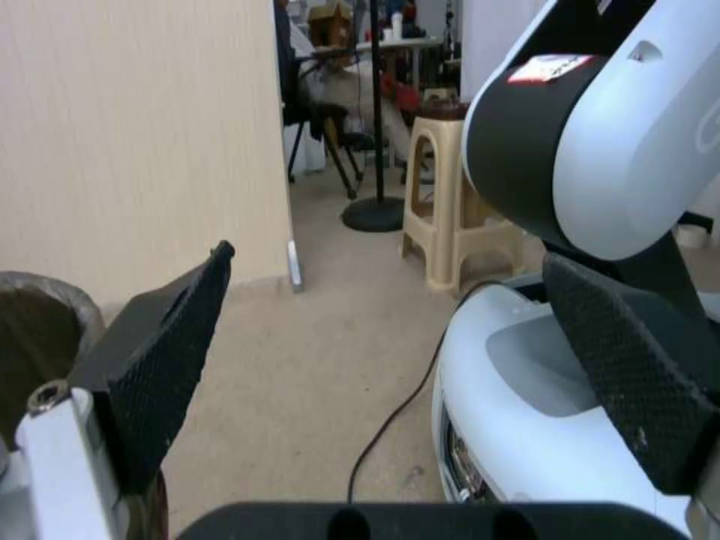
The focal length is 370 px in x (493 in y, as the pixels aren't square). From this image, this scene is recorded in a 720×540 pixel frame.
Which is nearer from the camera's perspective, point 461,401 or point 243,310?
point 461,401

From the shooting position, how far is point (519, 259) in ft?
4.154

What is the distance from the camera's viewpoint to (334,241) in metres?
1.618

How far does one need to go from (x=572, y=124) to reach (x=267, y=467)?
64.8cm

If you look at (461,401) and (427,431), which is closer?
(461,401)

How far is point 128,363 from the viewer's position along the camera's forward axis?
7.7 centimetres

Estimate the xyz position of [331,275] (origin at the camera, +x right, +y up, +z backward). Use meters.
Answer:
(-0.109, -0.016, -1.338)

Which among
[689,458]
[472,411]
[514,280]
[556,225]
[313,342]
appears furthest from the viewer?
[313,342]

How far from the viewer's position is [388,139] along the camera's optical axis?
2.149 meters

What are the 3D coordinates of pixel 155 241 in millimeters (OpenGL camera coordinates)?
(-689, 70, -1216)

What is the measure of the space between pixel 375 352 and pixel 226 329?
0.456 metres

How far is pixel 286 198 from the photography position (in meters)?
1.281

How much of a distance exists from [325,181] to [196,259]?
1372 mm

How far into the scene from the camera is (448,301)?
114.7 centimetres

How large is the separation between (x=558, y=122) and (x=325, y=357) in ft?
2.416

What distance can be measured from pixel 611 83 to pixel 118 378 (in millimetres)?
360

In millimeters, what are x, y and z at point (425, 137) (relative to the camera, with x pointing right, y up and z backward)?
(221, 343, -1264)

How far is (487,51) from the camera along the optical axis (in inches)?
58.92

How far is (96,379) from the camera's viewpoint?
75mm

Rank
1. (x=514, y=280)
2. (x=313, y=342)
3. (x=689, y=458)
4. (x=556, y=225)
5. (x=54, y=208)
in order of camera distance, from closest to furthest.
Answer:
(x=689, y=458), (x=556, y=225), (x=514, y=280), (x=313, y=342), (x=54, y=208)

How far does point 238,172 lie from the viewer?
48.32 inches

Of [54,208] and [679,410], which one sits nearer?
[679,410]

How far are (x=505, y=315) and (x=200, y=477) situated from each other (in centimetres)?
59.2
